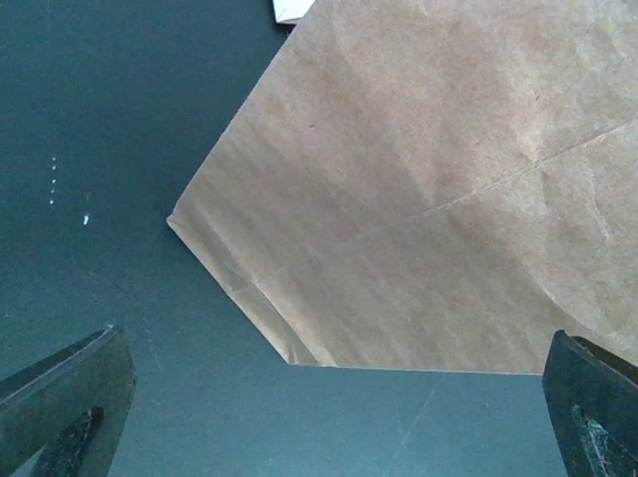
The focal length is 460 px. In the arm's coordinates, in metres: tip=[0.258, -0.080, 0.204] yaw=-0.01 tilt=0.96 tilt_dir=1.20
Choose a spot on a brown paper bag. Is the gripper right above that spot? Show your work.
Brown paper bag: at (458, 174)
Spot straight below the gripper: (183, 386)
Offset right in the image ≈ 0.024 m
Offset up in the image ≈ 0.042 m
Image right, in the arm's axes = (cos(yaw), sin(yaw)) = (cos(-0.01), sin(-0.01)) = (1.000, -0.010)
Image up, in the arm's axes = (-sin(yaw), cos(yaw)) = (0.010, 1.000)
Move = offset right × image right + offset up × image up = 0.024 × (1.000, -0.010) + 0.042 × (0.010, 1.000) = (0.024, 0.042) m
Target = tip + move = (0.258, -0.080) + (0.024, 0.042) = (0.282, -0.038) m
Length of the move = √(0.024² + 0.042²) = 0.048 m
Lined up (within 0.02 m)? 0.048 ≥ 0.02, so no
